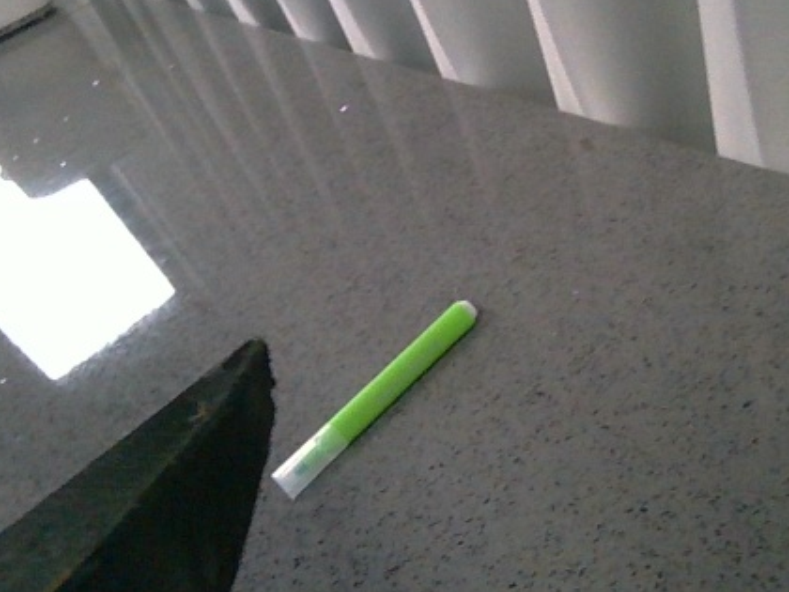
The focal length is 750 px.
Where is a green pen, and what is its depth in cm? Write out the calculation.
Location: (314, 455)
Edge pixels: (282, 486), (470, 305)
Size in pixels = sqrt((470 - 282)**2 + (486 - 305)**2) = 261 px
Physical size ~ 13.5 cm
Distance from the camera = focal length * physical size / size in pixels = 750 * 13.5 / 261 = 38.8 cm
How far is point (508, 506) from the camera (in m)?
0.326
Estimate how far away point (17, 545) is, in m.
0.064
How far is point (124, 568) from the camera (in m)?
0.068
